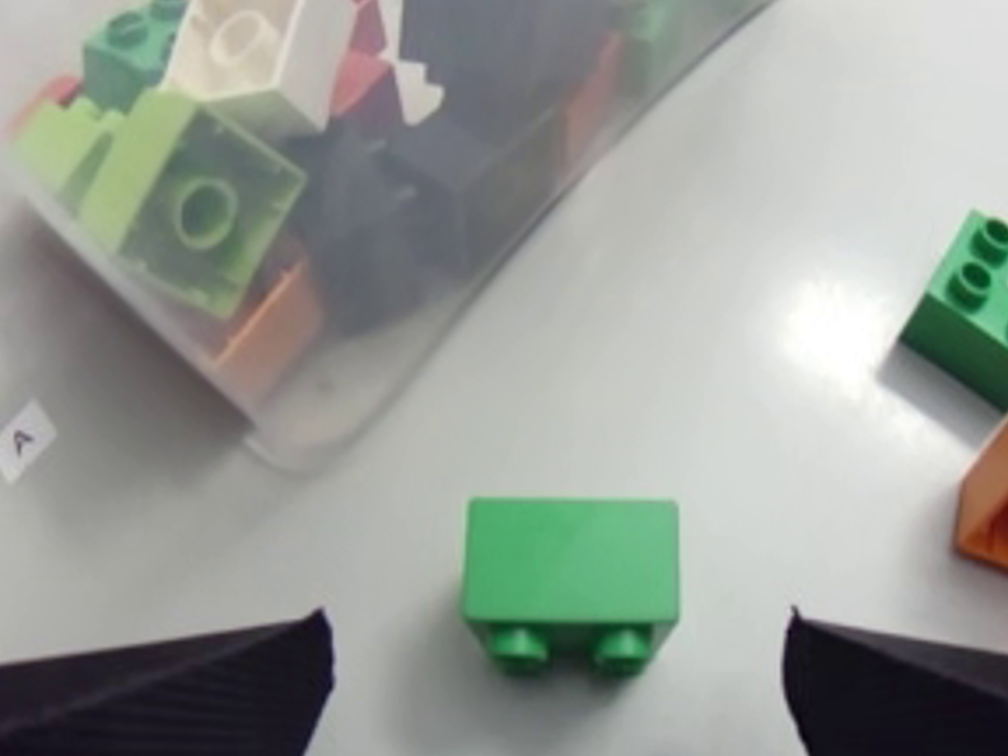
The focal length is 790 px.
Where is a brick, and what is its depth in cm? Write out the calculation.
Position in the image: (572, 575)
Edge pixels: (463, 588), (677, 588)
Apparent size = 677 - 463 = 214 px
Actual size ≈ 3.1 cm
Depth = focal length · actual size / apparent size = 790 · 3.1 / 214 = 11.4 cm
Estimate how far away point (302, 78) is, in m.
0.089
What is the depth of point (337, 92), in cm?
9.6
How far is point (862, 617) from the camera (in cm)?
13.9
